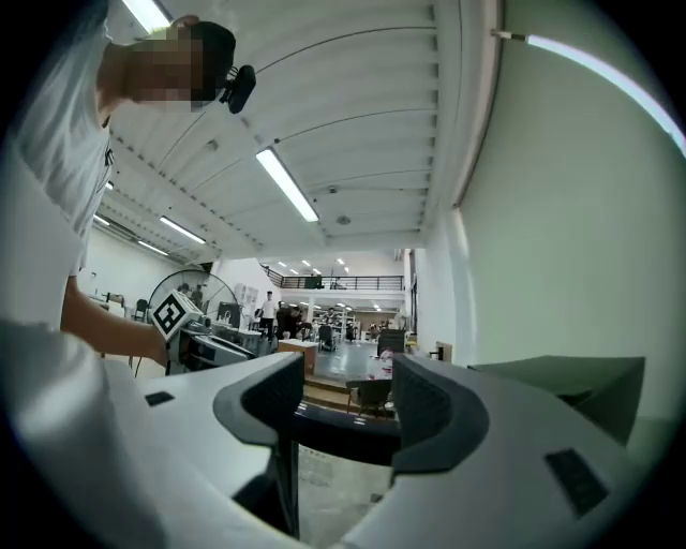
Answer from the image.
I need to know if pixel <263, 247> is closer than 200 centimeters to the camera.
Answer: no
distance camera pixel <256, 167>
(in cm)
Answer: 166.3
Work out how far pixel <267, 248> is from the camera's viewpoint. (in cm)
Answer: 367.9
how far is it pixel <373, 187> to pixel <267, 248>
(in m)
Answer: 2.913
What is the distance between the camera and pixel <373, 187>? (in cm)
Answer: 194.7
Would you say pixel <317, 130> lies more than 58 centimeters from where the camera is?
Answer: yes
